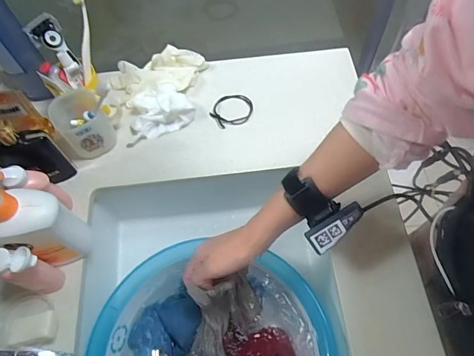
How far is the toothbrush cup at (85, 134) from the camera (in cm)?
57.1
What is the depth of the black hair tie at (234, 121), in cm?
61.0
